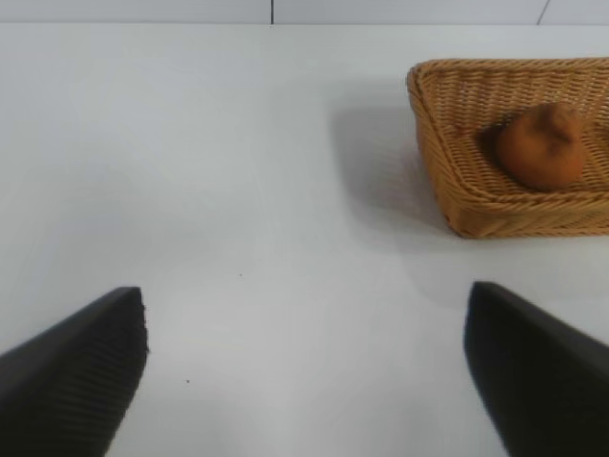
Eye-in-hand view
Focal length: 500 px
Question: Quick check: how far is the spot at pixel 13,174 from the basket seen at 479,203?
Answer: 16.1 in

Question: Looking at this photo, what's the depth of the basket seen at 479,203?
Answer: 14.5 in

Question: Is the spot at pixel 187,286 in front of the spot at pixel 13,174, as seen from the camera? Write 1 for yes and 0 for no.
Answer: 1

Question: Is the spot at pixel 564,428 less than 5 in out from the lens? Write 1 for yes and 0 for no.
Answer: 1

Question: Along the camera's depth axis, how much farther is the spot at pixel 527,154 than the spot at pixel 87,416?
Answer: 15.2 in

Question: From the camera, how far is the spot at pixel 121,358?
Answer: 4.3 in

